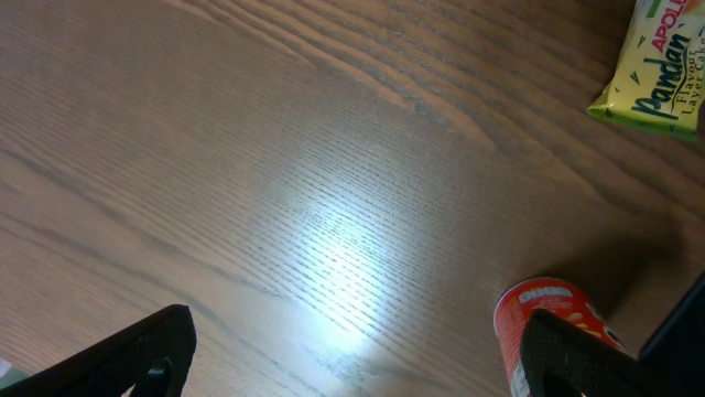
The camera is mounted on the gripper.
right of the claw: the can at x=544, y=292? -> yes
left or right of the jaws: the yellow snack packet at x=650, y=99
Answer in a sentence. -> For alignment with the yellow snack packet at x=650, y=99, the direction of travel is right.
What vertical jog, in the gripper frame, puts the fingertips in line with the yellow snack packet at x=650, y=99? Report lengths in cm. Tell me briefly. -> Move 3.6 centimeters up.
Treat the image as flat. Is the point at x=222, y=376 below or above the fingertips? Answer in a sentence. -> In the image, the point at x=222, y=376 is below the fingertips.
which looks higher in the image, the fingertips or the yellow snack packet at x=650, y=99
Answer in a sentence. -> The yellow snack packet at x=650, y=99 is higher in the image.
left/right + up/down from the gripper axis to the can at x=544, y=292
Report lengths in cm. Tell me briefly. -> It's 12.3 centimeters right and 8.3 centimeters down.
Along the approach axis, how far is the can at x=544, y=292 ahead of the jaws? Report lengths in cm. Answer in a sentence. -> Along the tool axis, the can at x=544, y=292 sits beyond the tool tip by 10.9 centimeters.
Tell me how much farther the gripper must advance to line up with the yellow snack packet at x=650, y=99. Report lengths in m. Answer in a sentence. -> To be level with the yellow snack packet at x=650, y=99, the gripper must still advance 0.126 meters.
